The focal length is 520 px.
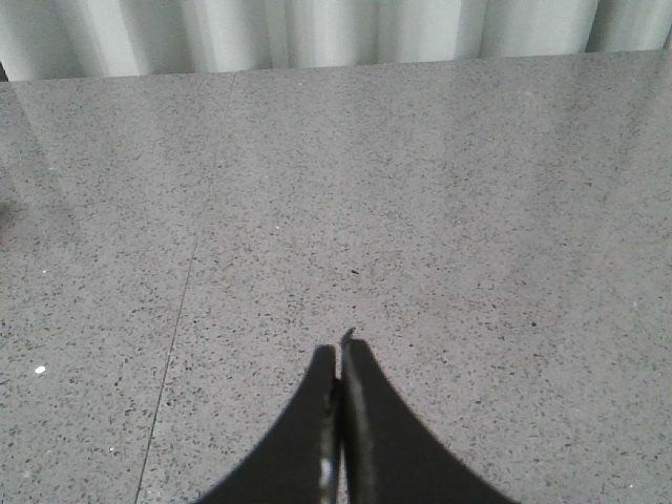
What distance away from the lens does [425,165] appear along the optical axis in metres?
0.481

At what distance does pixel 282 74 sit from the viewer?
2.064 feet

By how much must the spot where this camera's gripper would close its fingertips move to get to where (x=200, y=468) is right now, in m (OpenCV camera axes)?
(-0.074, 0.090, 0.161)

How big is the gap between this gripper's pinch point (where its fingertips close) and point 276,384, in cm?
20.8

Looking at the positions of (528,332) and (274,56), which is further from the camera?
(274,56)

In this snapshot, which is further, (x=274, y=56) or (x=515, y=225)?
(x=274, y=56)

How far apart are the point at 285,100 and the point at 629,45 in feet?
1.465

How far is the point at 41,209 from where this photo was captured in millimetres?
445

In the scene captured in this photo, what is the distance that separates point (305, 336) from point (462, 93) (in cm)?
37.1

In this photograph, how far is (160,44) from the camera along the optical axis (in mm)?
625

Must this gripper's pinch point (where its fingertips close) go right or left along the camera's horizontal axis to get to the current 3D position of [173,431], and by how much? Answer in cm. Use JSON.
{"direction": "left", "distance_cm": 9.2}

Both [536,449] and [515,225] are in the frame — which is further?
[515,225]

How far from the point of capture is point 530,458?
10.92 inches

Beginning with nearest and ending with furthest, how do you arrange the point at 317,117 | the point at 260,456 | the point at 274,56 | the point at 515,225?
the point at 260,456
the point at 515,225
the point at 317,117
the point at 274,56

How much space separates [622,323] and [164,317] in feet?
0.998

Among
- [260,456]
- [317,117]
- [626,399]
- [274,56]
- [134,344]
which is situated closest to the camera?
[260,456]

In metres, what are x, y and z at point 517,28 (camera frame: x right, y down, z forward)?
(0.227, -0.260, 0.642)

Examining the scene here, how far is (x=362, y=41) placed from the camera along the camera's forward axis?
2.090 feet

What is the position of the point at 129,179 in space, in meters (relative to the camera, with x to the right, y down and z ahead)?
(-0.185, -0.056, 0.475)

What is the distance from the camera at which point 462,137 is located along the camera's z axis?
0.515 meters

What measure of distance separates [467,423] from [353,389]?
227 millimetres

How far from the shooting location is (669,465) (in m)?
0.273

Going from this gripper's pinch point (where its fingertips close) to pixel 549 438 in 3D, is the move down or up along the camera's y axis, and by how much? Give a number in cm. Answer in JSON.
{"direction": "down", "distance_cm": 7.7}

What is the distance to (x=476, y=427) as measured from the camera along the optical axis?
0.953 feet

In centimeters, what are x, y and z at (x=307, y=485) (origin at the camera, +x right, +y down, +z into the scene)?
(-0.3, 3.0, 6.4)

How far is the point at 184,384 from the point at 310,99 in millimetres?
369

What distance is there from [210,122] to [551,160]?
342 mm
